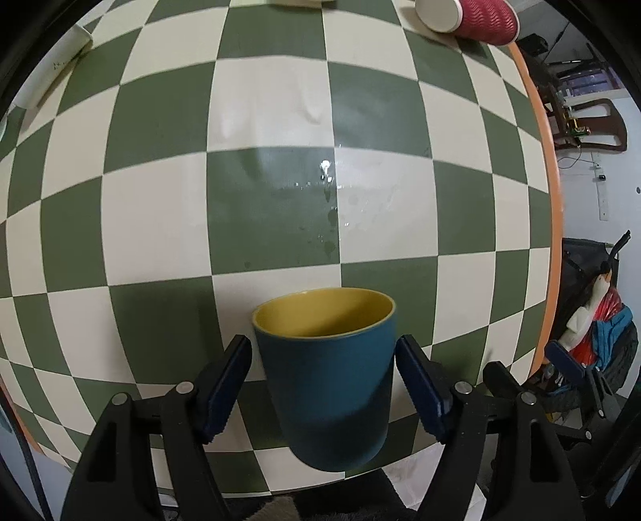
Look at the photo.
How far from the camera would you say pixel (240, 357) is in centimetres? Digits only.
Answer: 9.6
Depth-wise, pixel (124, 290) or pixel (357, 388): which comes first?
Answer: pixel (357, 388)
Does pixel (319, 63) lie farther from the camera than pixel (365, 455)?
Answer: yep
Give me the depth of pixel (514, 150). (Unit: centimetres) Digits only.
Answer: 18.5
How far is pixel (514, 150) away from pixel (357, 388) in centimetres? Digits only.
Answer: 28.4
